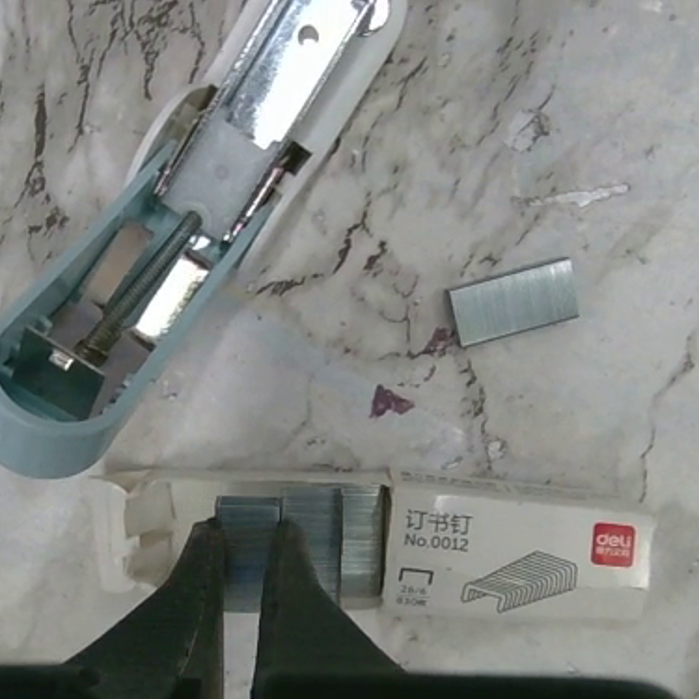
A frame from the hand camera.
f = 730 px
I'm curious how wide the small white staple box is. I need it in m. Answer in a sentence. It's about 0.029 metres across.
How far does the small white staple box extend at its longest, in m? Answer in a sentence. My estimate is 0.052 metres.
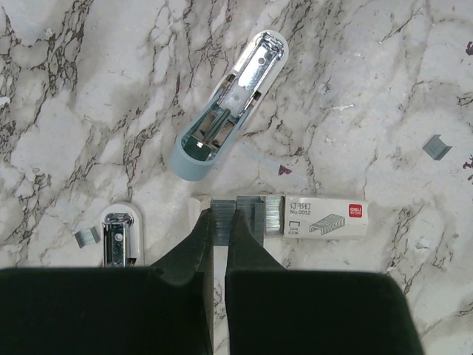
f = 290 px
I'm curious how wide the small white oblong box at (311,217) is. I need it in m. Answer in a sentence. It's about 0.027 metres across.
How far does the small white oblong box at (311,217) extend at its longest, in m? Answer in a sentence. My estimate is 0.053 metres.
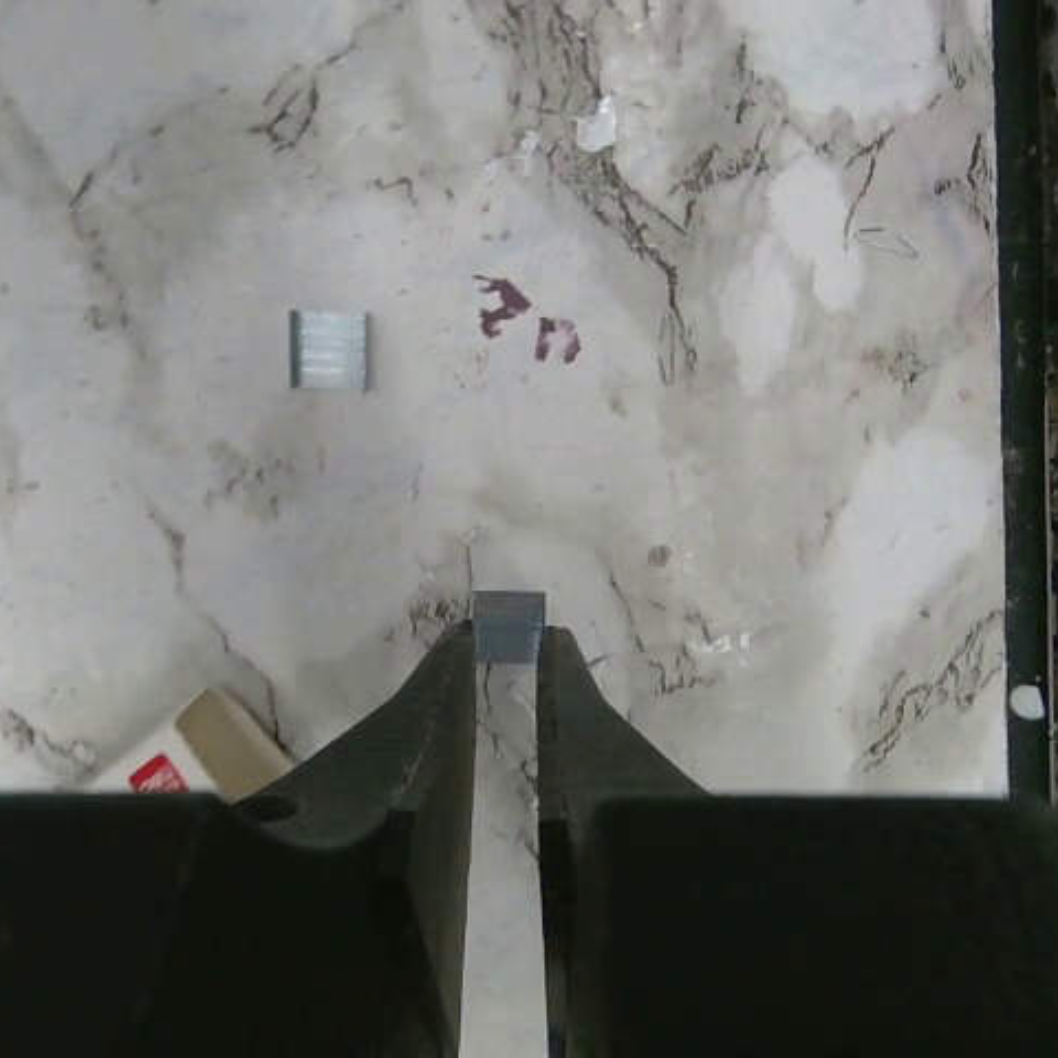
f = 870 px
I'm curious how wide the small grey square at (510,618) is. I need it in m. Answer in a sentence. It's about 0.012 metres across.
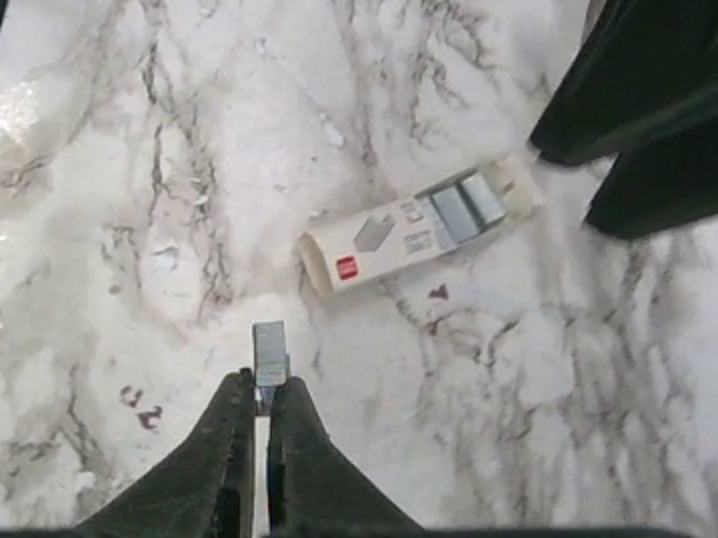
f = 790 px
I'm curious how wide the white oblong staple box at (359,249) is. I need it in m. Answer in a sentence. It's about 0.027 metres across.
